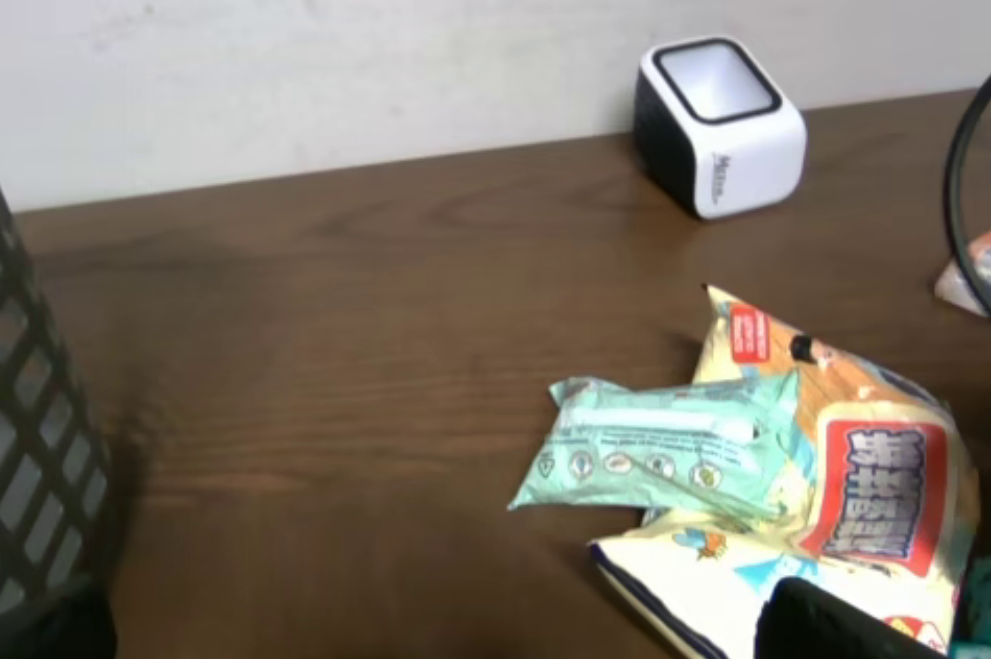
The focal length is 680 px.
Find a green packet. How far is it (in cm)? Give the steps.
Pixel: (683, 447)
Edges: (552, 432), (791, 447)
Size in pixels = √((791 − 552)² + (447 − 432)²) = 239 px
Actual size ≈ 9.9 cm
Distance from the camera = focal length × actual size ÷ size in pixels = 680 × 9.9 ÷ 239 = 28.2 cm
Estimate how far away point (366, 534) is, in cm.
32.5
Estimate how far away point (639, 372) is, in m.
0.386
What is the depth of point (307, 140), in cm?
58.3
